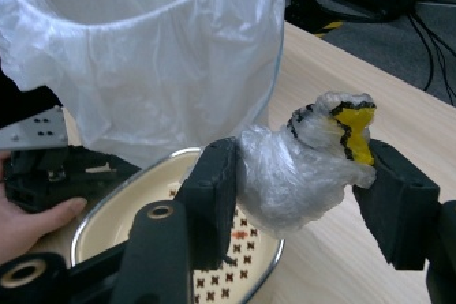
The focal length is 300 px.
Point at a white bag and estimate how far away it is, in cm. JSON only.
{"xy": [152, 49], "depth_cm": 21.7}
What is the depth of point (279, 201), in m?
0.092
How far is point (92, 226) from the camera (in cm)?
23.5
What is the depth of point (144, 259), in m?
0.053
